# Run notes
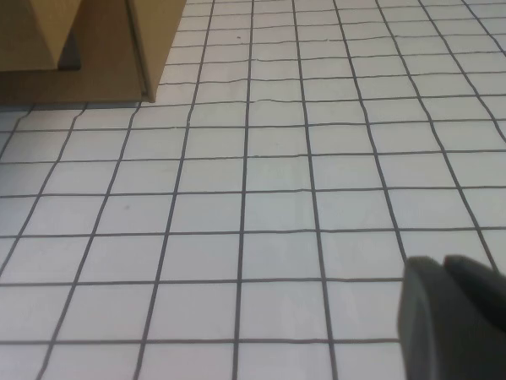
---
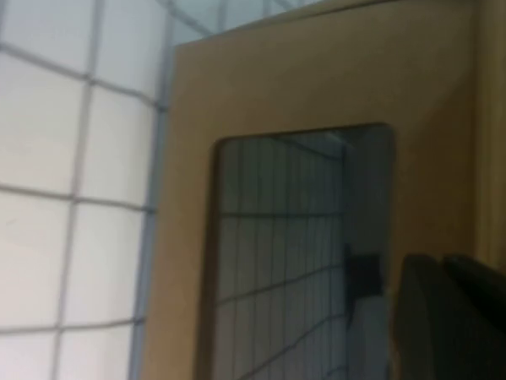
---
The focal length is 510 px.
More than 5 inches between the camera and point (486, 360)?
no
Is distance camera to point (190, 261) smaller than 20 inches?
yes
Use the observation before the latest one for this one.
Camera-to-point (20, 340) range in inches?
The depth is 10.6 inches.
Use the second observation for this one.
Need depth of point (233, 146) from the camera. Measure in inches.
It's roughly 8.6 inches from the lens.
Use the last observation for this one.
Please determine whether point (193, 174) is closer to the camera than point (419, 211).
no
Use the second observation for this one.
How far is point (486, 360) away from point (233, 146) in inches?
~6.3 inches
